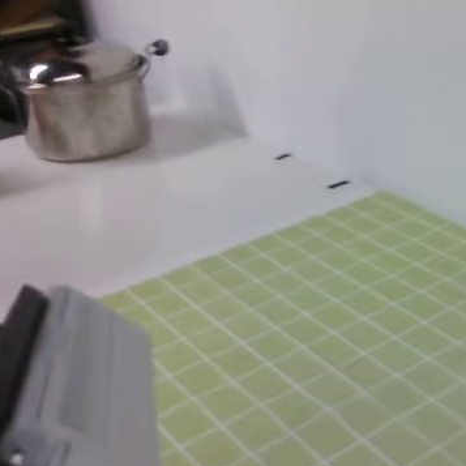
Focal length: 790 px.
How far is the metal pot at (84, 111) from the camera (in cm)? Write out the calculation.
True size: about 17.5 cm
Opposite edges: (77, 45), (93, 159)
Size in the image = sqrt((93 - 77)^2 + (159 - 45)^2) = 115 px
Distance = focal length * true size / size in the image = 790 * 17.5 / 115 = 120.2 cm
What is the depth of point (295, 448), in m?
0.639
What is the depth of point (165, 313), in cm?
82.4
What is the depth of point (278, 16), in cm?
112.2
